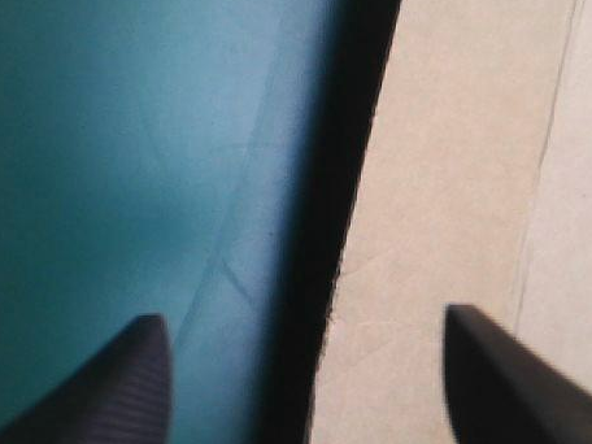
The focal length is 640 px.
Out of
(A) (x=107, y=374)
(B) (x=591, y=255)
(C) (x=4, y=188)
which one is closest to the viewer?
(A) (x=107, y=374)

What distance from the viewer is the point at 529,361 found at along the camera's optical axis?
0.09 meters

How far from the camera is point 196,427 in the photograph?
0.789 feet

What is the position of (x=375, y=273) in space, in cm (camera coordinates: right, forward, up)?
(3.0, 24.2, -1.9)

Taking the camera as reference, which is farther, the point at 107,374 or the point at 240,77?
the point at 240,77

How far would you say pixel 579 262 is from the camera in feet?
0.93

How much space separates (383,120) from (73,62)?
0.11 meters

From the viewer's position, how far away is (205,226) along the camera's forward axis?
23.1 cm

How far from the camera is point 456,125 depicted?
0.25 m

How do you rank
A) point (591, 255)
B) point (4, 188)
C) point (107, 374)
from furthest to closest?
1. point (591, 255)
2. point (4, 188)
3. point (107, 374)

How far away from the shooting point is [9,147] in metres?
0.21

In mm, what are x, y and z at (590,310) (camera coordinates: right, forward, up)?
(131, 290, -39)

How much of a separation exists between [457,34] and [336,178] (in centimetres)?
7.3

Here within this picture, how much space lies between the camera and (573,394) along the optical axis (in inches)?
3.44

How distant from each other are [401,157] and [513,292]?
7.9 cm

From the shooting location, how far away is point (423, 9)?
243mm

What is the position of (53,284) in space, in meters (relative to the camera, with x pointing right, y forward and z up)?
(-0.080, 0.216, -0.021)

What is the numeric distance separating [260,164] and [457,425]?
14.0cm

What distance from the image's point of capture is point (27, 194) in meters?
0.21

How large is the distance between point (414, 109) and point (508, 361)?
15.9cm

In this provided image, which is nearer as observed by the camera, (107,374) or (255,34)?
(107,374)

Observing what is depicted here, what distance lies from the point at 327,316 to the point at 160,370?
0.13m
